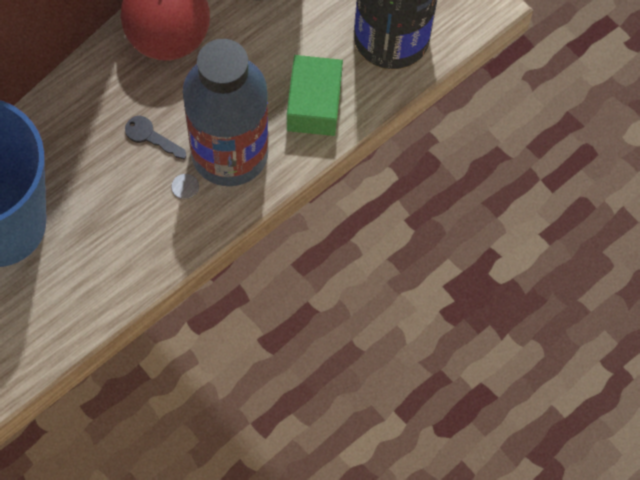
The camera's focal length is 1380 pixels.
Tell me if the block at (314, 95) would slide into a 0.06 m opening without touching the sides. Answer yes or no. -> yes
Set the gripper width for the bottle at (226, 114): how wide is it in meters? No need to be exact. Leave out the unit. -> 0.05
Estimate the camera's range to the key at (151, 136). [meters] No need to be exact. Leave out the unit. -> 0.92
Does the coin measure less than 0.032 m from side to side? Answer yes or no. -> yes
